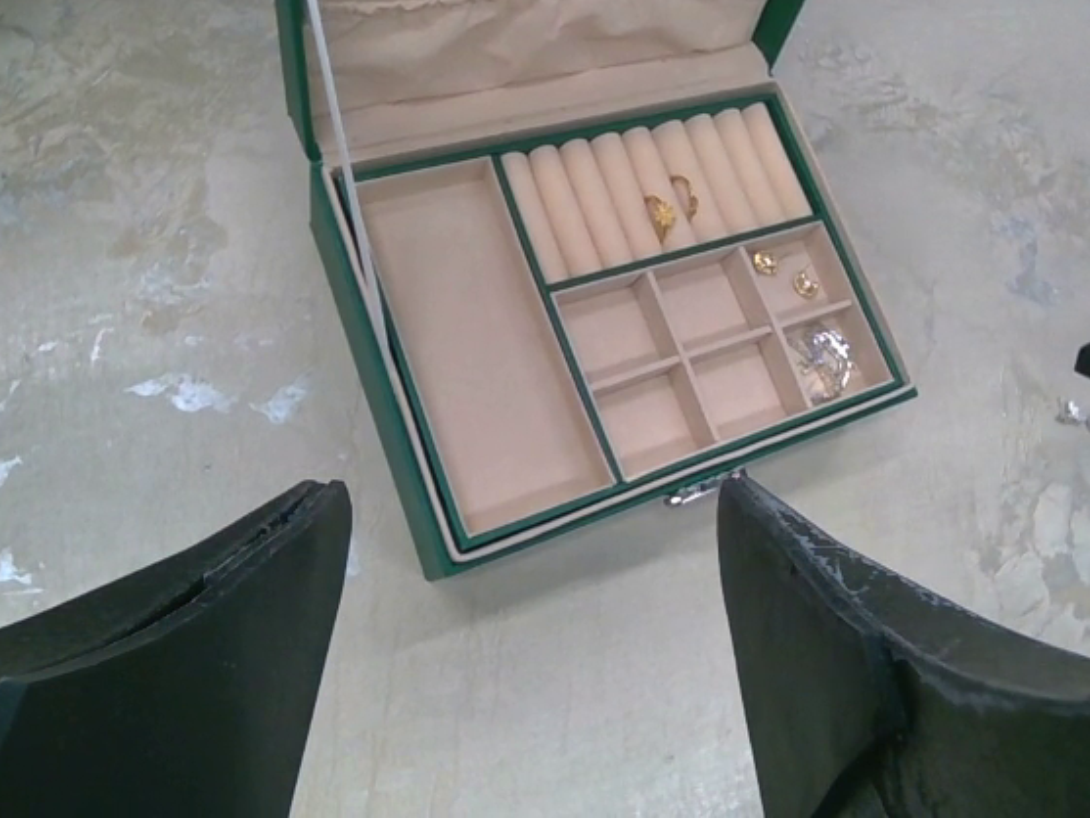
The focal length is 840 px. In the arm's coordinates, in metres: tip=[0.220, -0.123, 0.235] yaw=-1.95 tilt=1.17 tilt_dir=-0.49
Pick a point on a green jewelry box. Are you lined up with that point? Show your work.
Green jewelry box: pixel (611, 314)
Going straight down, the gripper lands at: (412, 582)
Error right in the image: about 0.074 m
Error up in the image: about 0.111 m
Image right, in the arm's axes = (cos(yaw), sin(yaw)) = (cos(-1.95), sin(-1.95)) = (-0.370, -0.929)
Image up, in the arm's axes = (-sin(yaw), cos(yaw)) = (0.929, -0.370)
Move = error right * image right + error up * image up = 0.074 * (-0.370, -0.929) + 0.111 * (0.929, -0.370) = (0.076, -0.110) m
New position = tip + move = (0.220, -0.123) + (0.076, -0.110) = (0.296, -0.233) m
Distance to move = sqrt(0.076^2 + (-0.110)^2) = 0.134 m
Lined up (within 0.02 m)? 0.134 >= 0.02, so no
